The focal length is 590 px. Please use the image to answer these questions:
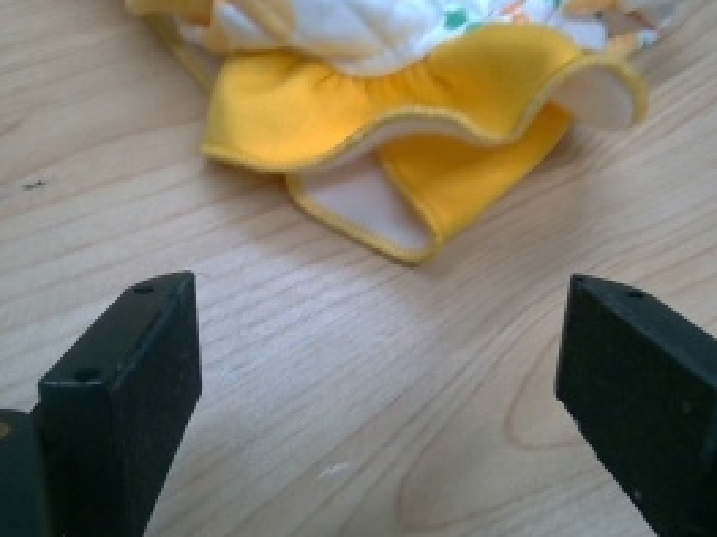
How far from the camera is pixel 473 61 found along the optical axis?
130 mm

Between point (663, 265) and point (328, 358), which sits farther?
point (663, 265)

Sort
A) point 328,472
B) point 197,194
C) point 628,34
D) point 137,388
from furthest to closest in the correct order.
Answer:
point 628,34 → point 197,194 → point 328,472 → point 137,388

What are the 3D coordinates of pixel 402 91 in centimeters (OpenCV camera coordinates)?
(1.0, -4.2, 14.4)

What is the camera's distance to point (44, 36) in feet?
0.536

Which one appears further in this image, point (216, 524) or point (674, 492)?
point (216, 524)

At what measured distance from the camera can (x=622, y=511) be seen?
12.1 centimetres

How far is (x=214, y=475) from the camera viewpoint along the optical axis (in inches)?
4.37

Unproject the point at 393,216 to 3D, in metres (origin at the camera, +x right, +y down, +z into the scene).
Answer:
(0.008, -0.013, 0.147)

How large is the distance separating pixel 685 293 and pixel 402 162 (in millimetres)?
79

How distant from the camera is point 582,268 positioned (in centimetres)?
15.1

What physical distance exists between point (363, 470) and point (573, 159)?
0.107 m

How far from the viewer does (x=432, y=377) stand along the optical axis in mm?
129

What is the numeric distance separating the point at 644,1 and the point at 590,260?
7.8 centimetres

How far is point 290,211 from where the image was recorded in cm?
14.5

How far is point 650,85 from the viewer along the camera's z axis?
0.637 ft

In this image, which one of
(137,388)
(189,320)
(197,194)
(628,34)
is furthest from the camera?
(628,34)

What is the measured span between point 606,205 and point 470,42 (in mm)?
62

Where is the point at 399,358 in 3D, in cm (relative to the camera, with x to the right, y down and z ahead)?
(0.9, 2.0, 13.0)

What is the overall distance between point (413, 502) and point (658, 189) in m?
0.114

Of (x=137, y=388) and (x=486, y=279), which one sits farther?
(x=486, y=279)

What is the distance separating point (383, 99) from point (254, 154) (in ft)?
0.115

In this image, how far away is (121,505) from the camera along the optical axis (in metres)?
0.065
